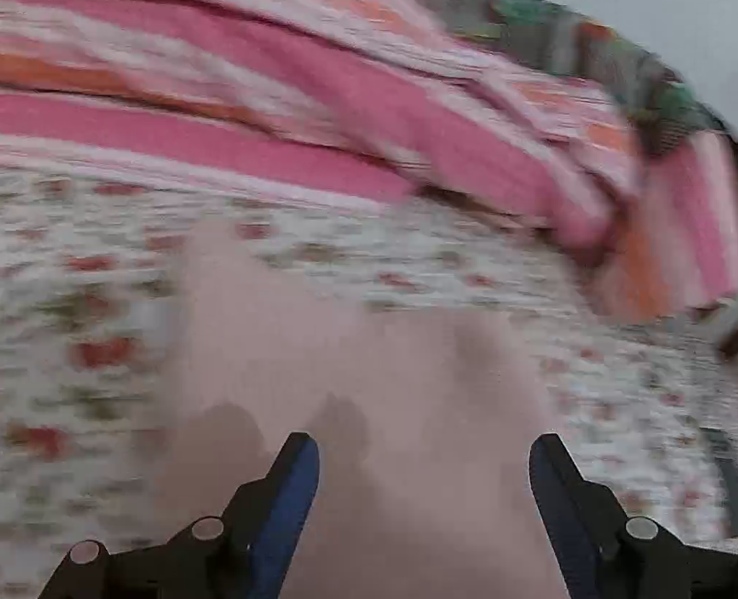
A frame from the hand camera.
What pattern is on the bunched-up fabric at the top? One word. Striped
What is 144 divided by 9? 144 divided by 9 is 16.
Range to the spot at pixel [530, 212] in millimetres? Just the number. 545
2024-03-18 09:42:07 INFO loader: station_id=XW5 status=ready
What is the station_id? XW5
The spot at pixel [608, 13]: how much farther than the spot at pixel [339, 166] in millimetres? Just the number. 128
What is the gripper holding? Nothing, it looks open and empty
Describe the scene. A two-fingered gripper is above a pale pink piece of cloth lying on a white sheet with a red and green floral print. Behind it is a bunched-up fabric with pink, white and orange stripes. The image is somewhat blurry.
Range to the small pale pink garment at [316, 348] in millimetres? Just the number. 289
